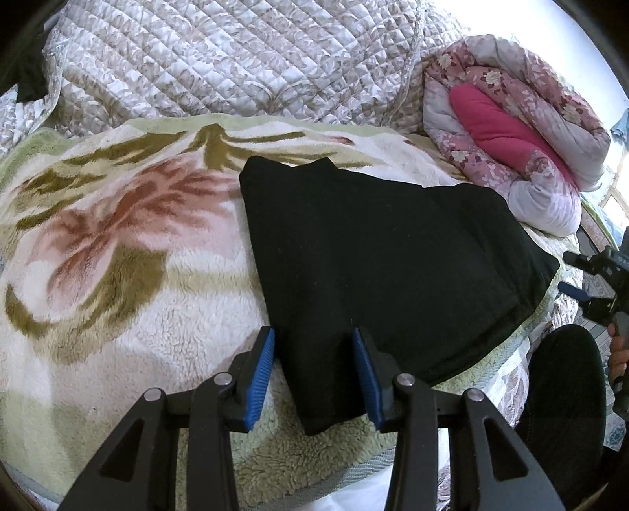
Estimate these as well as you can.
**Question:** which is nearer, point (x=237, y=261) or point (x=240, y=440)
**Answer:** point (x=240, y=440)

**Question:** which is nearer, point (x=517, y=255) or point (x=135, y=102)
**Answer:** point (x=517, y=255)

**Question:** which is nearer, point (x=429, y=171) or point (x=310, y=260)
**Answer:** point (x=310, y=260)

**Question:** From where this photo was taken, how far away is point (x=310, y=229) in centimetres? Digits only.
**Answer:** 15.6

